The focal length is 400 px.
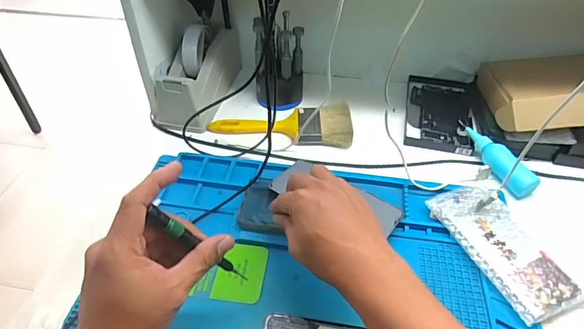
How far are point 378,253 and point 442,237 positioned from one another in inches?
7.10

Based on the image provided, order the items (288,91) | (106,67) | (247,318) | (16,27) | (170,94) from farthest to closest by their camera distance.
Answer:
(106,67) → (16,27) → (288,91) → (170,94) → (247,318)

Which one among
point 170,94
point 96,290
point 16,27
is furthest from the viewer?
point 16,27

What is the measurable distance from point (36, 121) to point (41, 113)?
0.146ft

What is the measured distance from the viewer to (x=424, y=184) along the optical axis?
0.535 meters

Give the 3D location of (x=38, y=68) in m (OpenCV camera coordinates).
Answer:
(-1.055, -0.398, 1.667)

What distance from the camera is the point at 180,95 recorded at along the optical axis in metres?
0.589

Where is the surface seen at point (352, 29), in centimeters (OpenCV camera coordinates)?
(10.6, -23.5, 70.1)

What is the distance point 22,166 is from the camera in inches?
65.10

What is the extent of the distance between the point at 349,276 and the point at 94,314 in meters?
0.201

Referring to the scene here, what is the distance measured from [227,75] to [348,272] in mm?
450

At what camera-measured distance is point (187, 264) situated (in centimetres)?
34.0

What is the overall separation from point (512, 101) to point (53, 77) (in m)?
1.801

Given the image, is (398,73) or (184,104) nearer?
(184,104)

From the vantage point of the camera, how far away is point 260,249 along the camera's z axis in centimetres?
47.1

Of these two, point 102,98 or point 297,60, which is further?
point 102,98

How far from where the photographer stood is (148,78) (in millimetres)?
599

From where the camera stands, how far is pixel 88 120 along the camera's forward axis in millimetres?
1885

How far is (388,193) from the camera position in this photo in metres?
0.534

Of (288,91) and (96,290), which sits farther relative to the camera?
(288,91)

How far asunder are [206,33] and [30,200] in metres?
1.392

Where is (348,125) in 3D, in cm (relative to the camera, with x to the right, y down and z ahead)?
(8.6, -6.0, 61.6)

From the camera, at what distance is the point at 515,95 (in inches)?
21.96
